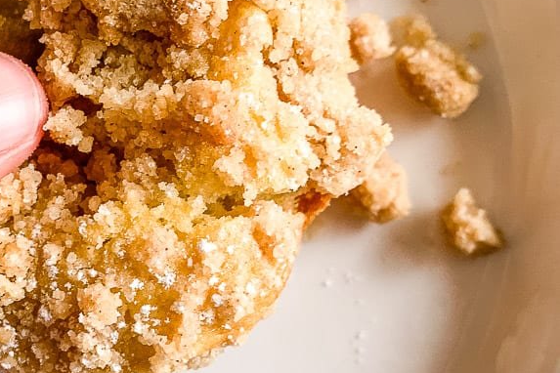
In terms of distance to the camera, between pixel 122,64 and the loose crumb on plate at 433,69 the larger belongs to the loose crumb on plate at 433,69.
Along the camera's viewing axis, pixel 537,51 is eight inches out.
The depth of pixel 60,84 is six inches.
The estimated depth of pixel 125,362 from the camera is six inches.
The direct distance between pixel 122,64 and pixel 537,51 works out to three inches.
